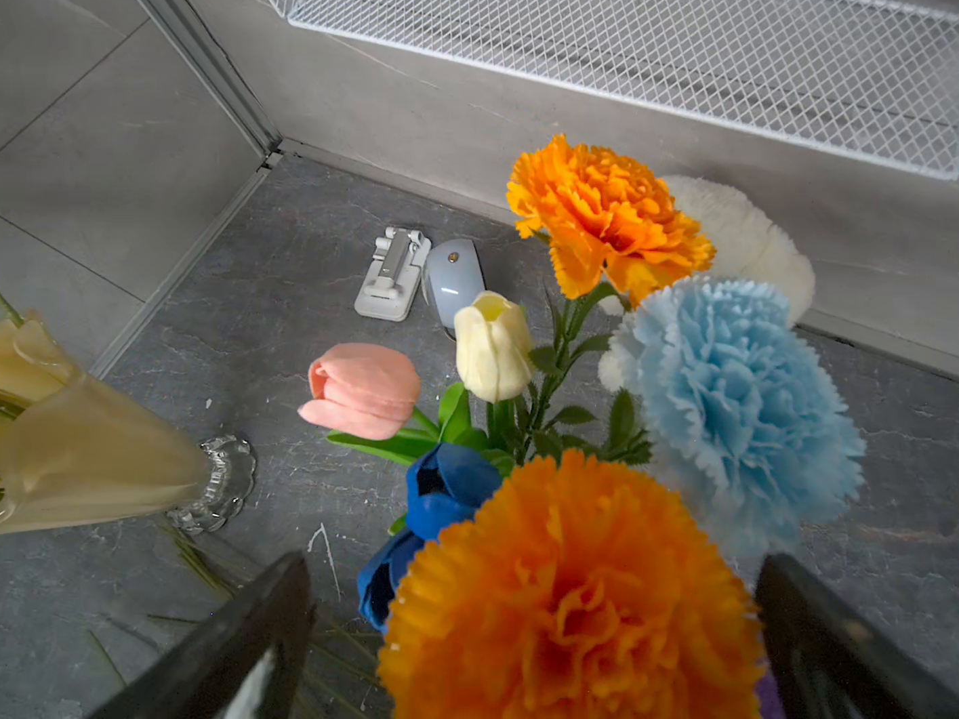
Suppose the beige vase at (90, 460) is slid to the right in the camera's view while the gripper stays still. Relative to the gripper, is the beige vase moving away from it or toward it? Toward it
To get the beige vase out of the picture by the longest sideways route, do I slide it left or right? Right
